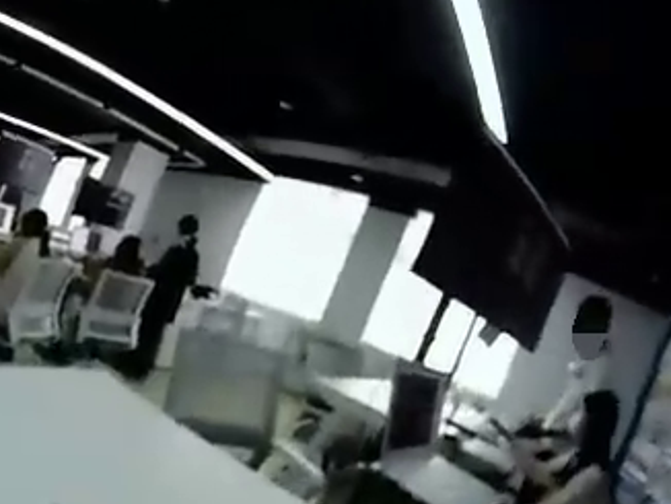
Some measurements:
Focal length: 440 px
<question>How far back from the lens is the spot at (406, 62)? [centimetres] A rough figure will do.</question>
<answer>276 cm</answer>
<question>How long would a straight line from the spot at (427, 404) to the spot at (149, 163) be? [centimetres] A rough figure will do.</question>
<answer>573 cm</answer>
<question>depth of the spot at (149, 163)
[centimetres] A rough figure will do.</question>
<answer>569 cm</answer>
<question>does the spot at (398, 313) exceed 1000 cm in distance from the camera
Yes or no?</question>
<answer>No</answer>
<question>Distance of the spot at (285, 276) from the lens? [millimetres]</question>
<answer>5260 mm</answer>
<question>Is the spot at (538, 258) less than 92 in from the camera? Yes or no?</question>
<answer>Yes</answer>
